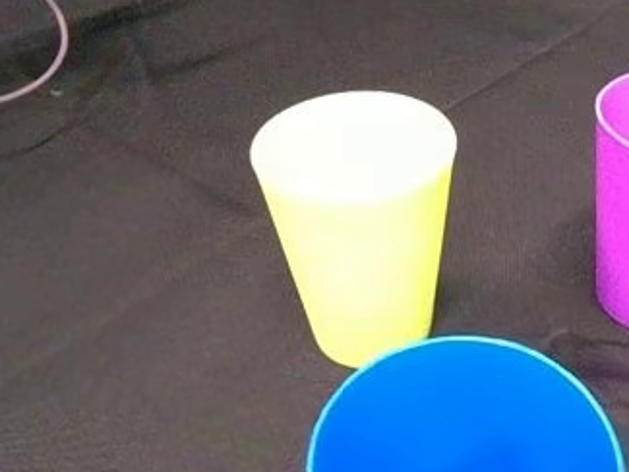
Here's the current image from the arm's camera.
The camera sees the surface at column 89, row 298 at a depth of thirty-two centimetres.
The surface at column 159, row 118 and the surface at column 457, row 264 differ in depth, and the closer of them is the surface at column 457, row 264.
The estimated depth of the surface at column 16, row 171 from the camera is forty-one centimetres.
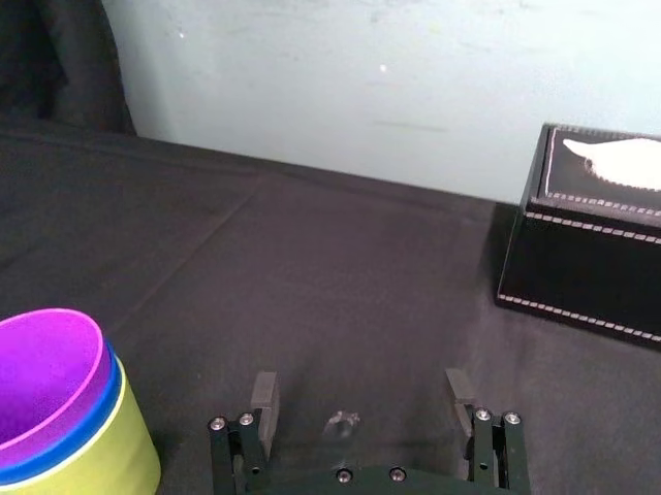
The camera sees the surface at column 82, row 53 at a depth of seventy centimetres.
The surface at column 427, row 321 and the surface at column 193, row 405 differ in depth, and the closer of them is the surface at column 193, row 405.
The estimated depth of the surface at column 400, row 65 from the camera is sixty-three centimetres.
